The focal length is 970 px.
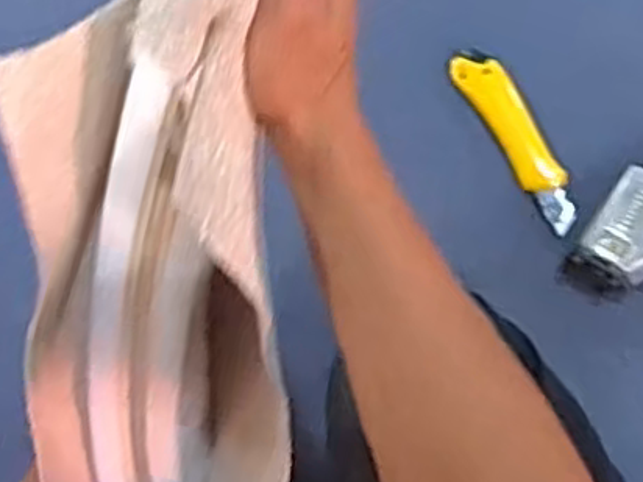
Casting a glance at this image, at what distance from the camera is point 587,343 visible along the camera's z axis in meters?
0.729

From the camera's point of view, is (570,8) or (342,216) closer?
(342,216)

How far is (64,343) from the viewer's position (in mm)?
487

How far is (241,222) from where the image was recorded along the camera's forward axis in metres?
0.401

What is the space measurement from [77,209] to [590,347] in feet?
1.444

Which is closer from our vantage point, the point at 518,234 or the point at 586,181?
the point at 518,234

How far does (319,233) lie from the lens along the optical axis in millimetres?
410

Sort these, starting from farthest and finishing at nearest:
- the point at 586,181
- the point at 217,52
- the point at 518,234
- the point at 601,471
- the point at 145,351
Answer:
the point at 586,181 → the point at 518,234 → the point at 601,471 → the point at 145,351 → the point at 217,52

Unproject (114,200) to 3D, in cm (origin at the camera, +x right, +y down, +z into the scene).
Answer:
(-8.8, -1.7, 42.5)

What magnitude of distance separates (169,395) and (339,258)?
0.159 metres

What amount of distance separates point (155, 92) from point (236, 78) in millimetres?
32

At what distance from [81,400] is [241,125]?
7.93 inches

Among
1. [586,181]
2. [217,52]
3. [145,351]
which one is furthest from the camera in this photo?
[586,181]

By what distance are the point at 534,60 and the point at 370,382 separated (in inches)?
21.83

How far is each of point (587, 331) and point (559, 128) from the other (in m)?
0.225

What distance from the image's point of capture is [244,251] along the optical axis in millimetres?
403

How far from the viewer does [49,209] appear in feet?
1.337

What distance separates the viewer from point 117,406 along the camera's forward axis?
0.522 m

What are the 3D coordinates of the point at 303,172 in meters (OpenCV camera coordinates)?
(-0.007, -0.029, 0.407)

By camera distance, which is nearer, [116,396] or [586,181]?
[116,396]

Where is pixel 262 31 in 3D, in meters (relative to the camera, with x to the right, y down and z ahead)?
(-0.022, -0.081, 0.380)

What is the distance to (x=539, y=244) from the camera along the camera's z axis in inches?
29.66

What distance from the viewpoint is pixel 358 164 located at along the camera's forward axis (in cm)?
40.5
